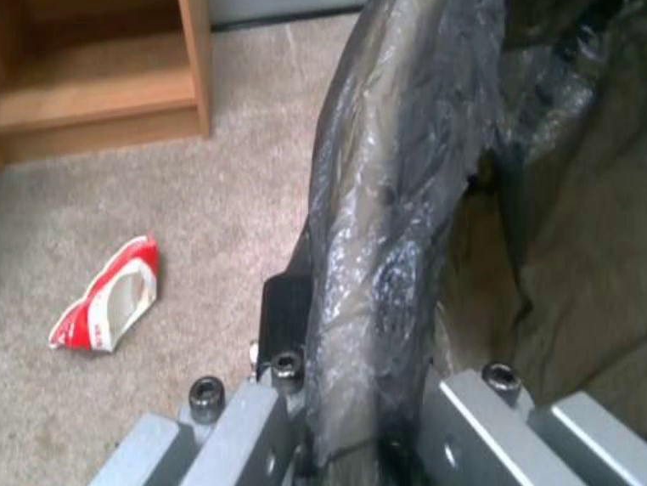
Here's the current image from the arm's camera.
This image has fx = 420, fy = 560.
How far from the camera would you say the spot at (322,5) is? 1025mm, roughly.
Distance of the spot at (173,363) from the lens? The depth is 523mm.
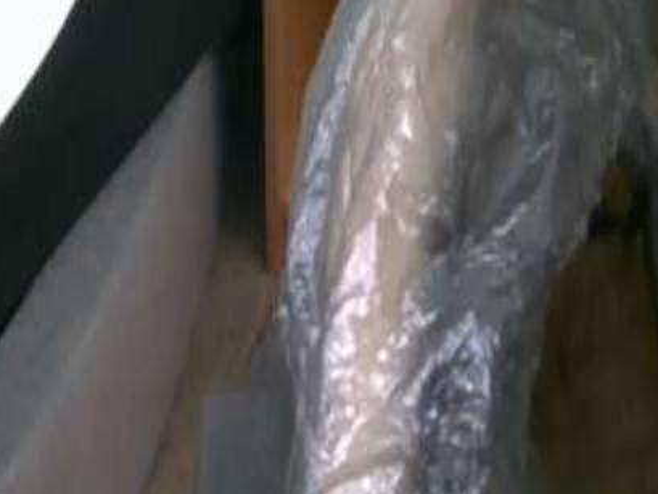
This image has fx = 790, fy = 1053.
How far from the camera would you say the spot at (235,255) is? 757mm, roughly.
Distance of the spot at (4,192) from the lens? The depth is 407mm.
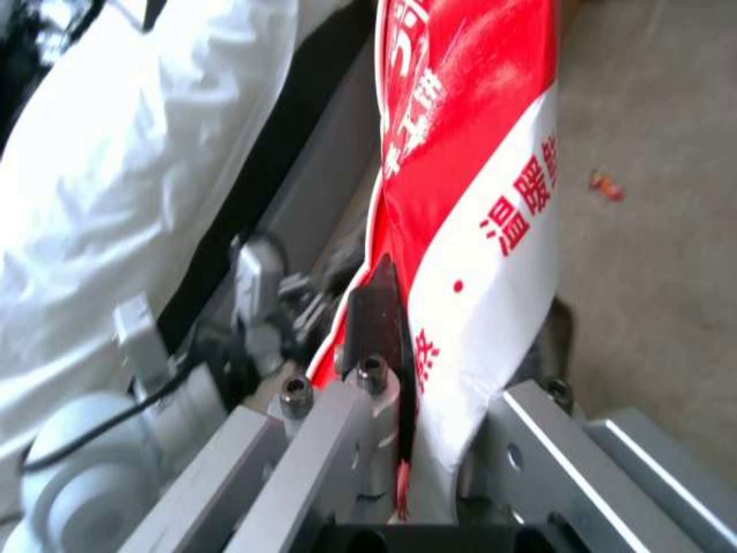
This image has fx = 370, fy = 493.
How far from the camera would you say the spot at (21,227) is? 576mm, roughly.
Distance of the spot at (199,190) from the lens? The depth is 782mm.
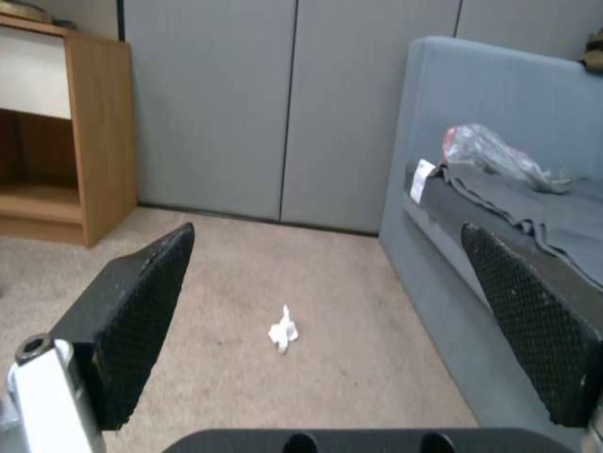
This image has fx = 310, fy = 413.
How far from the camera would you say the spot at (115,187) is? 1030mm, roughly.
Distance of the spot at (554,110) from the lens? The depth is 1031mm.
